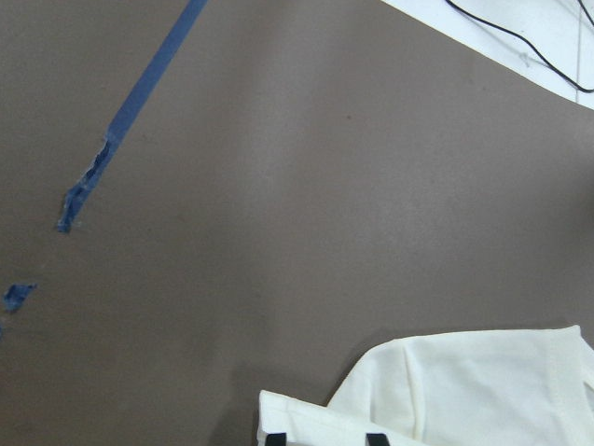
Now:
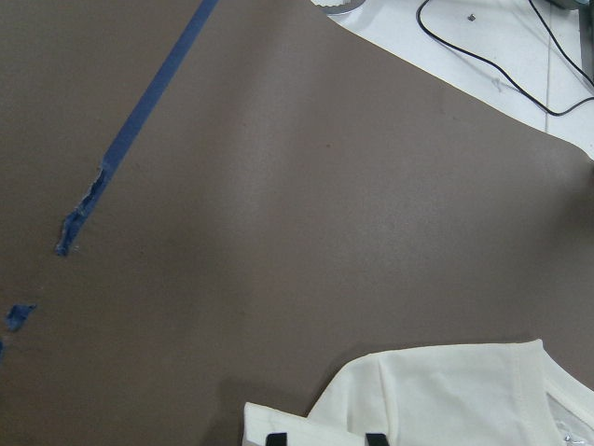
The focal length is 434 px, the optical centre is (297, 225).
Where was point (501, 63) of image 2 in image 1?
[529, 37]
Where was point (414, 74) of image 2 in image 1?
[440, 41]
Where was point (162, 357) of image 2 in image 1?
[171, 341]
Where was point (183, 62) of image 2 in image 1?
[192, 27]
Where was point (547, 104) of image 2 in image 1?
[578, 80]
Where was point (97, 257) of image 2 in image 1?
[101, 233]
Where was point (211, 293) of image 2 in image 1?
[223, 273]
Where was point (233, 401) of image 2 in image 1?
[247, 389]
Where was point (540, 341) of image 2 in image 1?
[577, 327]
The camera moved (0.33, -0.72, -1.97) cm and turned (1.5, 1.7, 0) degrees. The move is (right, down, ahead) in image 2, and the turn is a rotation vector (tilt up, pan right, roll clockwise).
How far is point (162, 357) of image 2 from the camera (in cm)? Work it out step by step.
Match in image 1: (171, 341)
Lens distortion: small
Corrected for the turn = (171, 341) rotated by (-1.5, -1.7, 0) degrees = (156, 354)
Disparity in x = 156 - 162 = -6 px, too small to triangulate
Depth ~ 22.9 cm
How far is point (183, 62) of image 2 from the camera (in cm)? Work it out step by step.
Match in image 1: (192, 27)
Lens distortion: small
Corrected for the turn = (192, 27) rotated by (-1.5, -1.7, 0) degrees = (180, 39)
Disparity in y = 39 - 62 = -23 px
Pixels from centre = 39 - 225 = -186 px
Depth = (focal length * move down - pixels from centre * move ahead) / disparity = (434 * (-0.72) - (-186) * (-1.97)) / (-23) = (-312.48 - 366.42) / (-23) = -678.9 / (-23) = 29.5 cm
